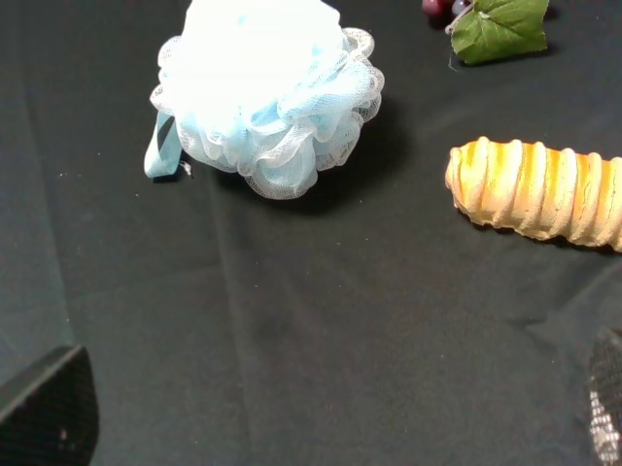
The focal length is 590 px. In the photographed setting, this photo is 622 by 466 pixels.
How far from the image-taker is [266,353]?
1.223 ft

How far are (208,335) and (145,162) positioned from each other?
139mm

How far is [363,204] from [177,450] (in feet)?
0.669

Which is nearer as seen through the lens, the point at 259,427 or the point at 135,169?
the point at 259,427

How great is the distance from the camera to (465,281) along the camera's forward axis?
392 mm

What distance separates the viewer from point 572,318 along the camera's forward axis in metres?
0.376

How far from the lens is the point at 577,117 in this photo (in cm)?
45.5

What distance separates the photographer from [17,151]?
1.512ft

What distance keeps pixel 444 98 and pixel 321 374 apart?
243 mm

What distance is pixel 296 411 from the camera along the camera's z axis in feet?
1.163

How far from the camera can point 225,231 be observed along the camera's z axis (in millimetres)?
418

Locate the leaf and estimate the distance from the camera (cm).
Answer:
(501,27), 46.4 cm

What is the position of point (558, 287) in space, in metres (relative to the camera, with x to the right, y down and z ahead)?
(0.157, 0.034, 0.386)

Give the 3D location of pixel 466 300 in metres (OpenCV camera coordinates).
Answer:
(0.098, 0.042, 0.385)

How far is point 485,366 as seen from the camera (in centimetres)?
36.3

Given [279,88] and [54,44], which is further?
[54,44]

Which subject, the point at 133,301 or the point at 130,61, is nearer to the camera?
the point at 133,301

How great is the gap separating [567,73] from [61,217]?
0.406 meters

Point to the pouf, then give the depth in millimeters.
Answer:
(267, 92), 360 millimeters
